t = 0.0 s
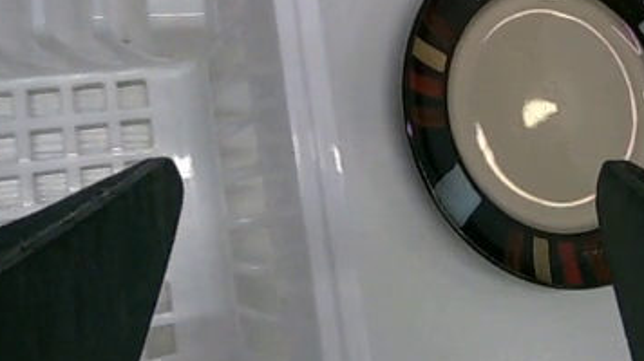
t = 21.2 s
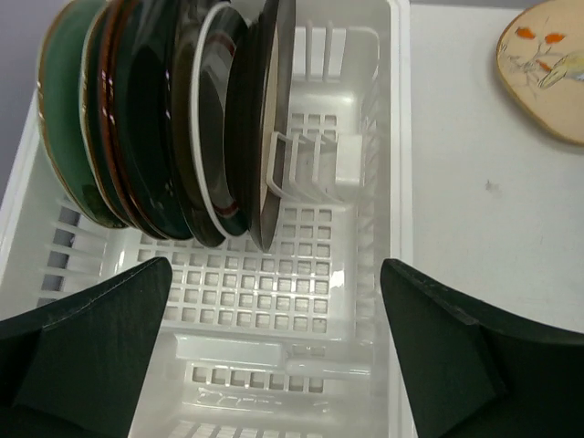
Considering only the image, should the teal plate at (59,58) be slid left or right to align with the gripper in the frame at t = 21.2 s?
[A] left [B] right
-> [B] right
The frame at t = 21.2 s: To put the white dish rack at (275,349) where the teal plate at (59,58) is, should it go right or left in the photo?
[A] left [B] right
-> [A] left
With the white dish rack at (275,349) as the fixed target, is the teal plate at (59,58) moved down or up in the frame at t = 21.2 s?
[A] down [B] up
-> [A] down
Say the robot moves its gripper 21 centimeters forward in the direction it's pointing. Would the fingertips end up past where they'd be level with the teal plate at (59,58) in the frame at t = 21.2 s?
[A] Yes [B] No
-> [A] Yes
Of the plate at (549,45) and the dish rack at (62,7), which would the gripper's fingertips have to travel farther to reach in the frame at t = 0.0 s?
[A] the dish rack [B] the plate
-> [B] the plate
